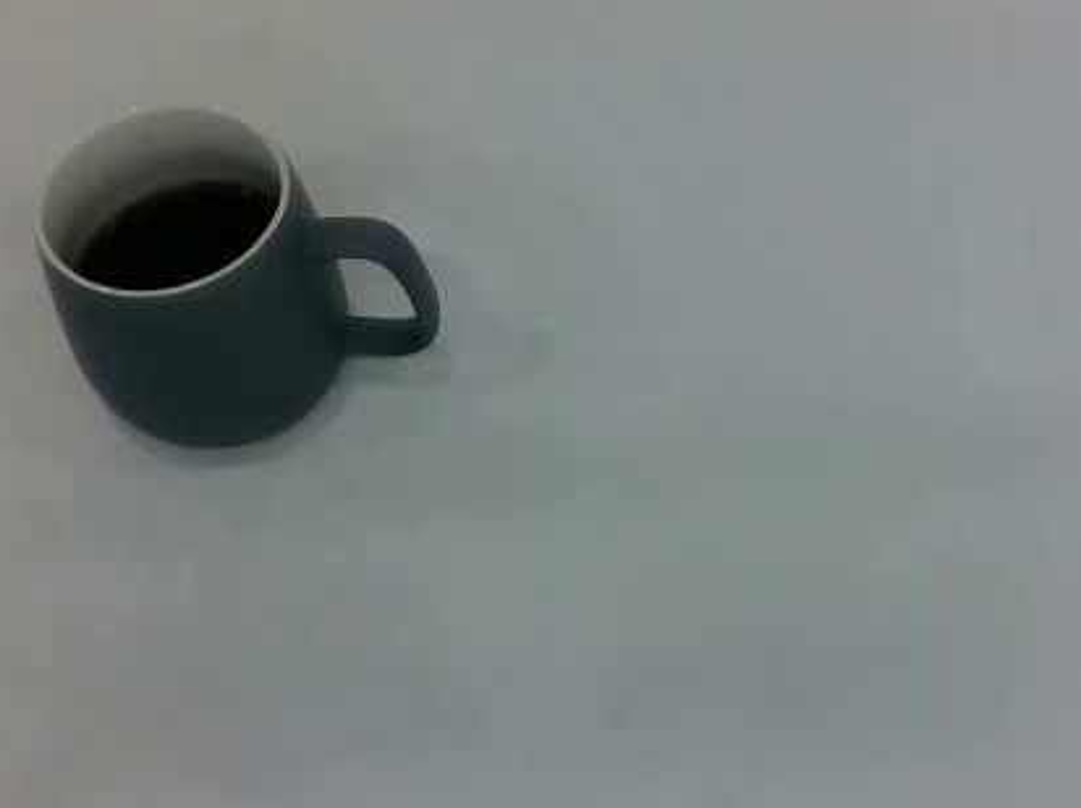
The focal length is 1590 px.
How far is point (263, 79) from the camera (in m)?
0.657
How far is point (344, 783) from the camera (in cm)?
50.3
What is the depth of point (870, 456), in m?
0.562
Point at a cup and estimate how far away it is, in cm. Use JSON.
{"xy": [197, 315], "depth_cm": 50.3}
